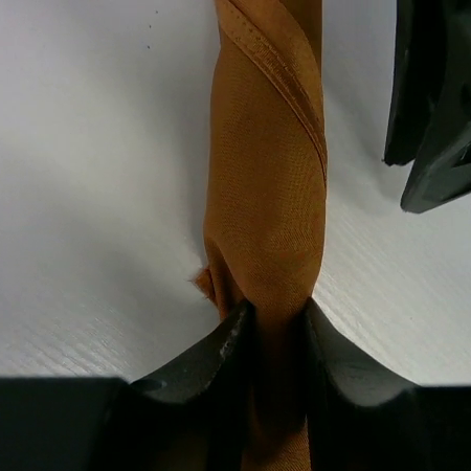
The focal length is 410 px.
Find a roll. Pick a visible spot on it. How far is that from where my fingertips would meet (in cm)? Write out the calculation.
Where the fingertips would meet: pixel (272, 304), depth ~ 14.9 cm
Roll: pixel (266, 188), depth ~ 13.5 cm
Forward = object depth - fingertip depth = 13.5 - 14.9 = -1.4 cm
Right of the fingertips ~ -0.2 cm
Down from the fingertips ~ -4.0 cm
Straight-line distance = sqrt(forward**2 + right**2 + down**2) = sqrt((-1.4)**2 + (-0.2)**2 + (-4.0)**2) = 4.2 cm
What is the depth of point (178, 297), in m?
0.149
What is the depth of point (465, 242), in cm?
18.8
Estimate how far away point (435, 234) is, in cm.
18.3
